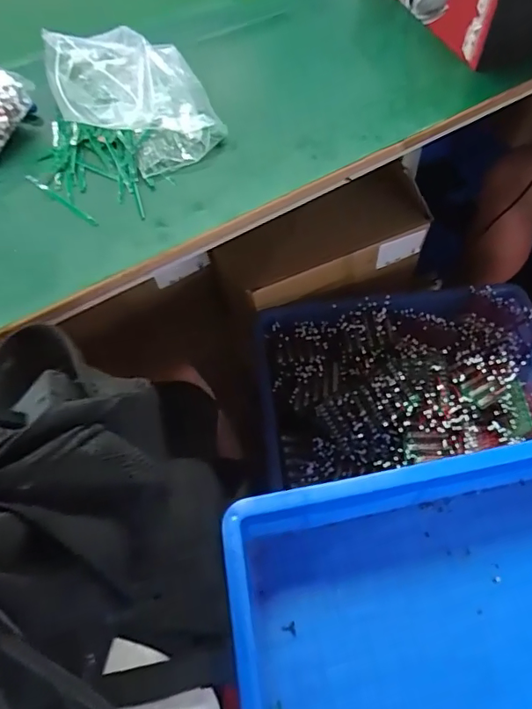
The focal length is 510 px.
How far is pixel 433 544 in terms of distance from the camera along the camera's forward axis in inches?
25.92

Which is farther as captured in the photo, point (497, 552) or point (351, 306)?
point (351, 306)

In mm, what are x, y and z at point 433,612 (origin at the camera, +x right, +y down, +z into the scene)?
(208, 313, 621)

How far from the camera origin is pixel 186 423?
34.48 inches

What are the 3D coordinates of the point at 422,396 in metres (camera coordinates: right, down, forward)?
(0.220, 0.057, 0.687)

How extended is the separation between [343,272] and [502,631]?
1.848 feet

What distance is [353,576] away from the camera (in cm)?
64.5

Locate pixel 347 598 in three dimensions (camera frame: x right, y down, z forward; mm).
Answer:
(104, 295, 634)

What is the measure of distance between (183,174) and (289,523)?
0.41 m

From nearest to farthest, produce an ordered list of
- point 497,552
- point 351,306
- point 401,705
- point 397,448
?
1. point 401,705
2. point 497,552
3. point 397,448
4. point 351,306

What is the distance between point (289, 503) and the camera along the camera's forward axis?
55.2cm

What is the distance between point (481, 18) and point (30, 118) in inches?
18.30

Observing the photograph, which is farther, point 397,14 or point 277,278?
point 277,278

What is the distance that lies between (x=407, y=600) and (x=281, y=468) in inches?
9.86

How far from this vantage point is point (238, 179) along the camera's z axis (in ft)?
1.46

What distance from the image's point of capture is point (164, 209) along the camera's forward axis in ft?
1.45

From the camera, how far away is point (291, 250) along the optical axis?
2.536 ft

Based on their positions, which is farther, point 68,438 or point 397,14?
point 397,14

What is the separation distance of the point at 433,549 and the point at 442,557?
0.01 m

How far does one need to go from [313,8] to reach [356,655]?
76.6 centimetres

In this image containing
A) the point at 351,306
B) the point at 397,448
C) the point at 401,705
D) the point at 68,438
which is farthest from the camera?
the point at 351,306

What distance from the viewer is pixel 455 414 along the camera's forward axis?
0.72 metres

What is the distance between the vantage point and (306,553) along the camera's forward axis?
0.66 m
